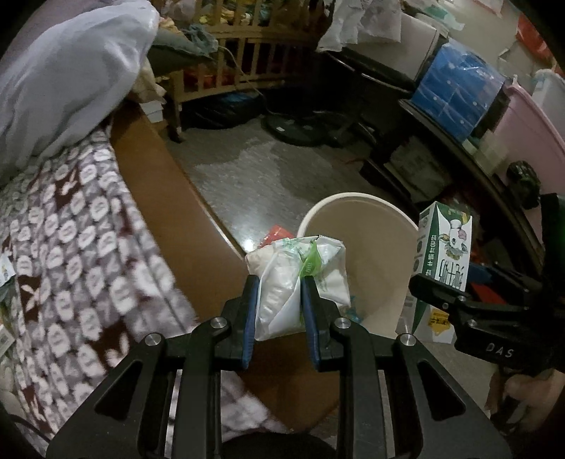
> The soft packet at pixel x=278, y=288 or the spot at x=448, y=247, which one's closer? Use a full sentence.
Depth-wise, of the spot at x=448, y=247 and the soft packet at pixel x=278, y=288, the nearer is the soft packet at pixel x=278, y=288.
> How far away does the spot at x=219, y=264 sit from the point where this was shot? In mm, please. Use a full sentence.
From where the picture was taken, the spot at x=219, y=264 is about 171 mm away.
> The spot at x=156, y=328 or the spot at x=135, y=182, farther from camera? Use a full sentence.
Comparing how far the spot at x=156, y=328 and the spot at x=135, y=182 are from the camera, the farther is the spot at x=135, y=182.
> Range to the spot at x=288, y=338? In mm, please. Use a full sentence.
Seen from the camera, the spot at x=288, y=338 lies at a depth of 149 mm.
> Work out how far the spot at x=413, y=135 is from the camera's viewpoint. In mm, please. Use a full sentence.
The z-distance from the camera to the spot at x=413, y=135 is 726 mm.
> Say the depth of the spot at x=320, y=177. In mm, please. Use a full sentence.
Judging by eye, the spot at x=320, y=177 is 919 mm from the camera.
